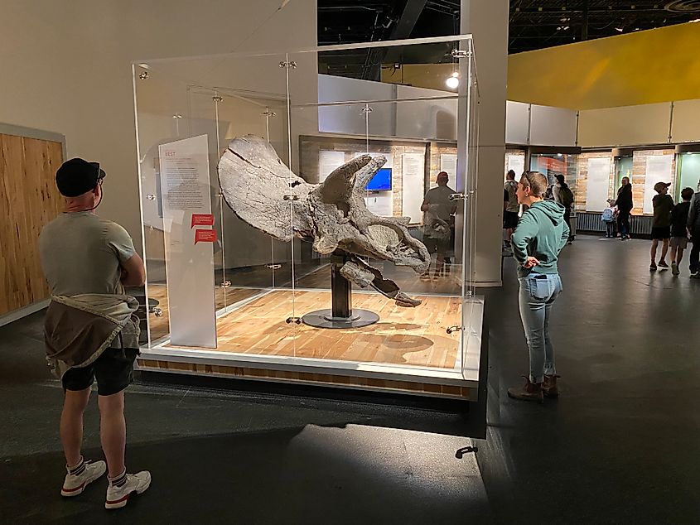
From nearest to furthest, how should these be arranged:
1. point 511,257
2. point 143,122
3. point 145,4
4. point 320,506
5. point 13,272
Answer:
point 320,506, point 143,122, point 13,272, point 145,4, point 511,257

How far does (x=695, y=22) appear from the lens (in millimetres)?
12703

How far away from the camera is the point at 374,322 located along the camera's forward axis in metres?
4.84

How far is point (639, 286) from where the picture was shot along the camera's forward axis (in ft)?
24.8

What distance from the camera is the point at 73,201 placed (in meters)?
2.37

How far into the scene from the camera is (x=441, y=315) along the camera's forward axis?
5172mm

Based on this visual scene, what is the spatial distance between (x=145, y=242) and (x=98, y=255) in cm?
203

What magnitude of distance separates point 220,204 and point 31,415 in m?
1.97

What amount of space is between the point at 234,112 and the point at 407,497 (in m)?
3.71

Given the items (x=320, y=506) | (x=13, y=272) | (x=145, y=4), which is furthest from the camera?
(x=145, y=4)

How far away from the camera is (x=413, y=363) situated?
3770mm

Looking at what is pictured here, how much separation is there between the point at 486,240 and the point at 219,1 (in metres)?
5.10

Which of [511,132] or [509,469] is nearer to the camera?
[509,469]

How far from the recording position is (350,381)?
3691 mm

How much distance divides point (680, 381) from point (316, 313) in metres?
3.00

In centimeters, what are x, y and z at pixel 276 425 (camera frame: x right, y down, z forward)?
(-45, 100, 334)

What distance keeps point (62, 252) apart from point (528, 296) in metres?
2.66

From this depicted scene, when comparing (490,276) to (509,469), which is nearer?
(509,469)

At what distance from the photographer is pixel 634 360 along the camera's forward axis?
452 cm

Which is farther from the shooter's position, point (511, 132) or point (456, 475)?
point (511, 132)

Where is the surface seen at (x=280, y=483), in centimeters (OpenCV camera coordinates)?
(-35, 110, 270)

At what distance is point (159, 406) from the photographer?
3.66m

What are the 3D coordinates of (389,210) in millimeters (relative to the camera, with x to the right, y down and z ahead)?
(344, -448, 4707)
